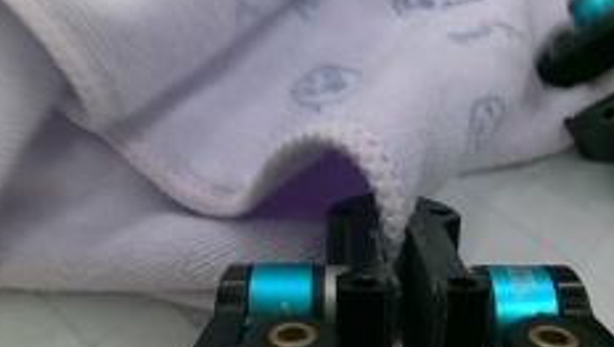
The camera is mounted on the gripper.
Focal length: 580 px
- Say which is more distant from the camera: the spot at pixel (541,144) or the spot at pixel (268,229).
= spot at pixel (541,144)
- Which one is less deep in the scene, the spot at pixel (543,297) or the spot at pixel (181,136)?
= spot at pixel (543,297)
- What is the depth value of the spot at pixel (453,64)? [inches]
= 6.0
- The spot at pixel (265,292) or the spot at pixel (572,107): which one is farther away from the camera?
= spot at pixel (572,107)
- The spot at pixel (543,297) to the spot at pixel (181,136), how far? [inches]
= 3.1
